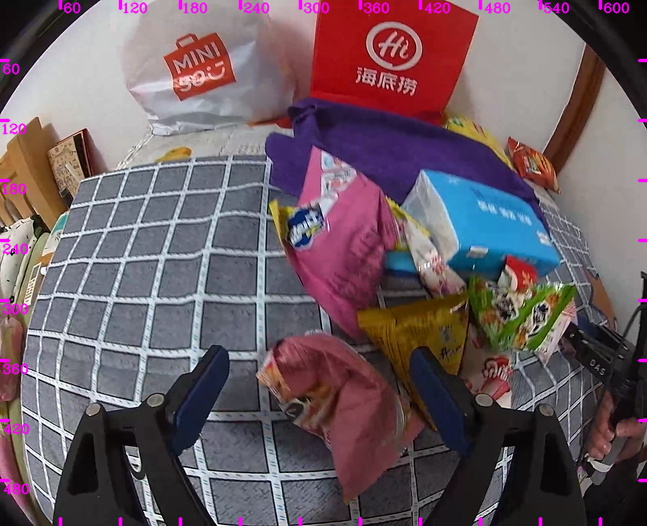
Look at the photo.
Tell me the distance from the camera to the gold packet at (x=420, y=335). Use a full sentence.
The distance from the camera to the gold packet at (x=420, y=335) comes out to 12.1cm.
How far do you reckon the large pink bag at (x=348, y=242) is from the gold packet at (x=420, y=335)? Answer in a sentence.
In the real scene, the large pink bag at (x=348, y=242) and the gold packet at (x=420, y=335) are separated by 6.4cm, point to point.
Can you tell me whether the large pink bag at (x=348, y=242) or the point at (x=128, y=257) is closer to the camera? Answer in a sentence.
Looking at the large pink bag at (x=348, y=242) and the point at (x=128, y=257), what sits nearer the lens is the large pink bag at (x=348, y=242).
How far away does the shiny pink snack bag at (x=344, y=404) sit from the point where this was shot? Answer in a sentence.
From where the picture was taken, the shiny pink snack bag at (x=344, y=404) is about 8.9cm away.
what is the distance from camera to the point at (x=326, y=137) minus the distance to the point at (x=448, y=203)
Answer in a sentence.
Seen from the camera, the point at (x=326, y=137) lies further off than the point at (x=448, y=203) by about 13.0cm.
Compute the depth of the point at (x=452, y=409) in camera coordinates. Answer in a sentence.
From the viewpoint of this photo, the point at (x=452, y=409) is 6.6cm away.
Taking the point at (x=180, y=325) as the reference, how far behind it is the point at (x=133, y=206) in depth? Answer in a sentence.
The camera's distance to the point at (x=133, y=206) is greater than its distance to the point at (x=180, y=325) by 4.7cm.
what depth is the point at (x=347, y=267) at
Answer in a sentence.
In this image, the depth of the point at (x=347, y=267) is roughly 14.4cm.
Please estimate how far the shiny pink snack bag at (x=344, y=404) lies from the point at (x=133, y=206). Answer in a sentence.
The straight-line distance between the shiny pink snack bag at (x=344, y=404) and the point at (x=133, y=206) is 25.8cm.
